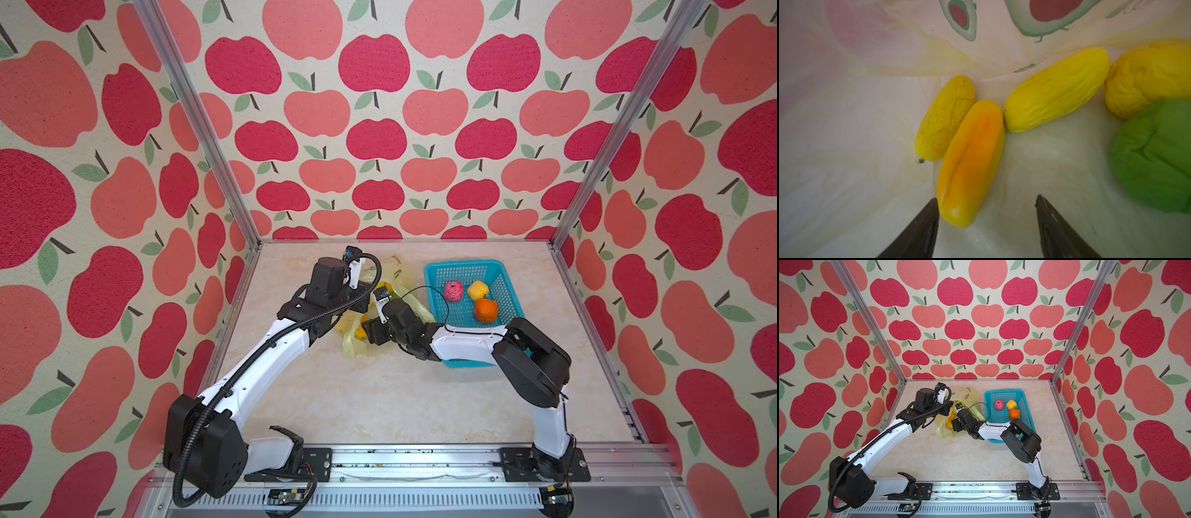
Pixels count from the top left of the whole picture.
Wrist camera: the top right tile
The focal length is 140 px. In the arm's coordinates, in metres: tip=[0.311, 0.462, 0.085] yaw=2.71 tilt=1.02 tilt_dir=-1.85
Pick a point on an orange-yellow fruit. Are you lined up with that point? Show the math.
Orange-yellow fruit: at (970, 163)
Where the gripper would land, going straight down: (1000, 209)
Offset right in the picture ≈ -0.019 m
Offset up in the picture ≈ 0.034 m
Picture right, in the arm's axes = (cos(yaw), sin(yaw)) = (cos(2.71), sin(2.71)) = (-0.908, 0.418)
Picture up, in the arm's axes = (-sin(yaw), cos(yaw)) = (-0.418, -0.908)
Move = offset right · picture right + offset up · picture up = -0.019 · (-0.908, 0.418) + 0.034 · (-0.418, -0.908) = (0.003, -0.039) m
Goal = tip + move = (0.311, 0.462) + (0.003, -0.039) = (0.314, 0.423) m
Length of the move = √(0.003² + (-0.039)²) = 0.039 m
Lined up (within 0.02 m)? 0.039 ≥ 0.02, so no
